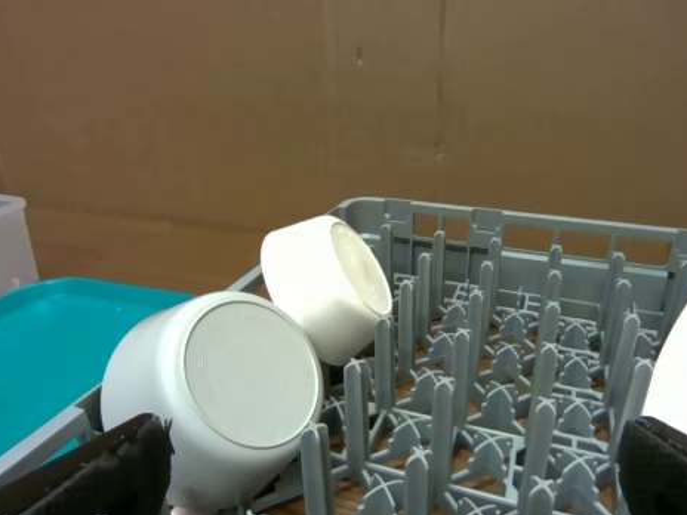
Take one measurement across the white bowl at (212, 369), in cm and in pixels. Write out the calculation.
Real size ~ 10.4 cm
Opposite edges: (151, 316), (280, 469)
Size in pixels = sqrt((280 - 151)**2 + (469 - 316)**2) = 200 px
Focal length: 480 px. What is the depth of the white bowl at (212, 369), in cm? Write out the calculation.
Distance = focal length * real size / size in pixels = 480 * 10.4 / 200 = 25.0 cm
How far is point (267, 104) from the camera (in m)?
0.641
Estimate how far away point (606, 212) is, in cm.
57.0
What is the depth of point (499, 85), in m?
0.548
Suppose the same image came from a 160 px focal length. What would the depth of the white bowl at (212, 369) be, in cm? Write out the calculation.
Distance = focal length * real size / size in pixels = 160 * 10.4 / 200 = 8.3 cm
